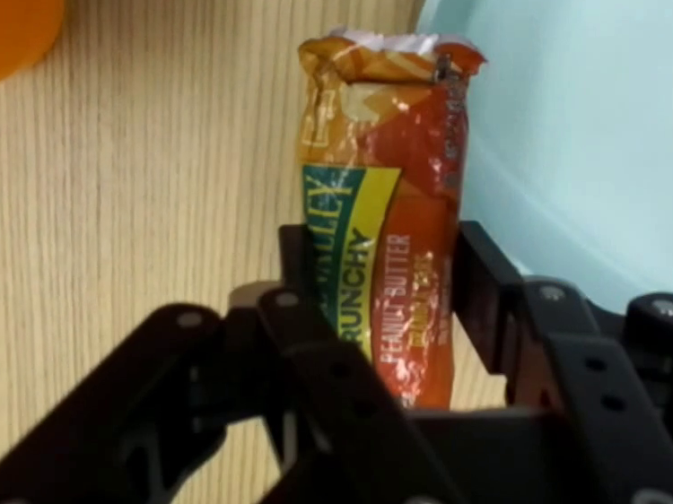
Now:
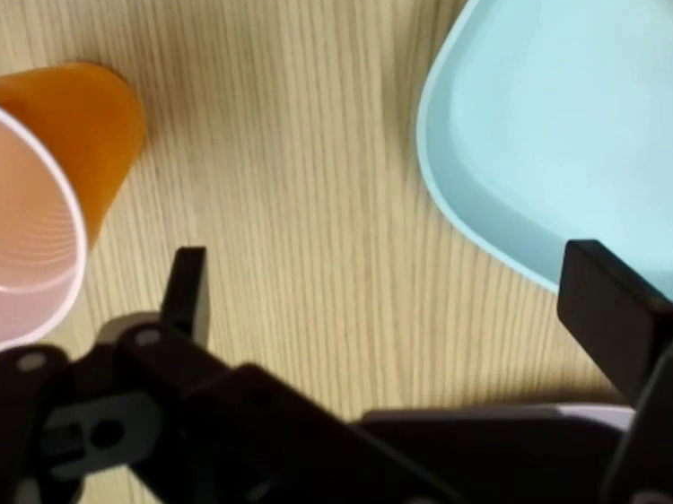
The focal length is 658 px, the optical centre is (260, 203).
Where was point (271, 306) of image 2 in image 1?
[191, 279]
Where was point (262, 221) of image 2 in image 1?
[196, 164]
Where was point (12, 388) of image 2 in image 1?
on the gripper
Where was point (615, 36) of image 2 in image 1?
out of view
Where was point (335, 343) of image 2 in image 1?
hidden
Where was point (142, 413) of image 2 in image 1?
on the gripper
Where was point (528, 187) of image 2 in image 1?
[545, 169]
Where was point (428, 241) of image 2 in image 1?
hidden
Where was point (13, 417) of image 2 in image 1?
on the gripper
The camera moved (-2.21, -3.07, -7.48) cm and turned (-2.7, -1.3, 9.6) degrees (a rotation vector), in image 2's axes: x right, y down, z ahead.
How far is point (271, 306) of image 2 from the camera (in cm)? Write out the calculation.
In image 1: (191, 279)
Lens distortion: small
Corrected for the turn = (191, 279) rotated by (2.7, 1.3, -9.6) degrees = (217, 257)
Disparity in x = 217 - 271 = -54 px
Pixels from centre = 217 - 260 = -43 px
Depth = (focal length · move right - pixels from centre · move ahead) / disparity = (658 · (-2.21) - (-43) · (-7.48)) / (-54) = (-1454.18 - 321.64) / (-54) = -1775.82 / (-54) = 32.9 cm
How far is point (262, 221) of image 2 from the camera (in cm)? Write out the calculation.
In image 1: (196, 164)
Lens distortion: small
Corrected for the turn = (196, 164) rotated by (2.7, 1.3, -9.6) degrees = (203, 143)
Disparity in y = 143 - 221 = -78 px
Pixels from centre = 143 - 203 = -60 px
Depth = (focal length · move down - pixels from centre · move ahead) / disparity = (658 · (-3.07) - (-60) · (-7.48)) / (-78) = (-2020.06 - 448.8) / (-78) = -2468.86 / (-78) = 31.7 cm
